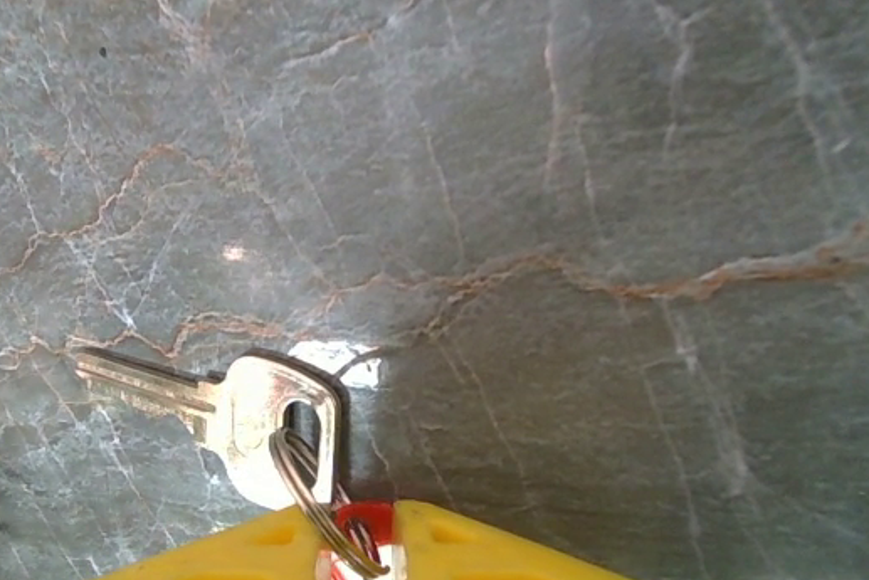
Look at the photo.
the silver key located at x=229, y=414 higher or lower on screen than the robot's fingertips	higher
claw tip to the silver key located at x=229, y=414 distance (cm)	3
